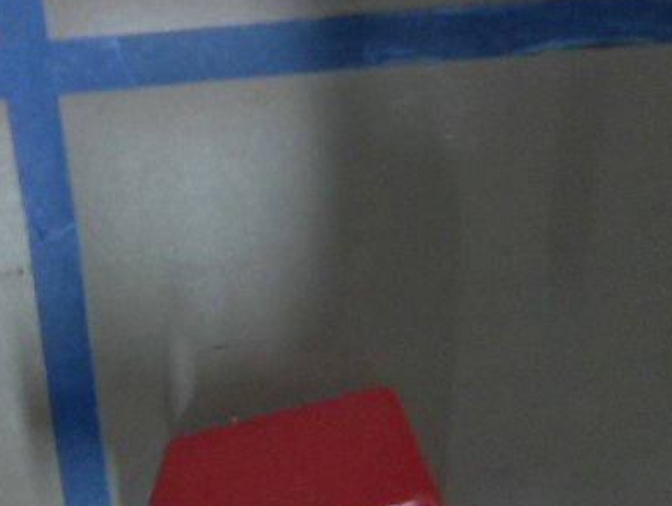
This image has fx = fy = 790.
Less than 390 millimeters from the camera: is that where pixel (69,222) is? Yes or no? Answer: Yes.
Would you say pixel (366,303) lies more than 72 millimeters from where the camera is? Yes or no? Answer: Yes.
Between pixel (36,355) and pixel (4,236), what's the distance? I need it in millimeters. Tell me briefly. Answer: Close to 26 millimeters.
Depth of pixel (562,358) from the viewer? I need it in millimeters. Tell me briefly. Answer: Estimated at 169 millimeters.
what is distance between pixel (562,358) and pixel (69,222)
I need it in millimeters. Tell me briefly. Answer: About 105 millimeters apart.
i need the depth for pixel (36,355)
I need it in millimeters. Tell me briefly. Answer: 161 millimeters.
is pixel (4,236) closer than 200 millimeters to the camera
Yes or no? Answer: Yes.
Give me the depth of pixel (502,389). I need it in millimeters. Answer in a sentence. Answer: Its depth is about 170 millimeters.
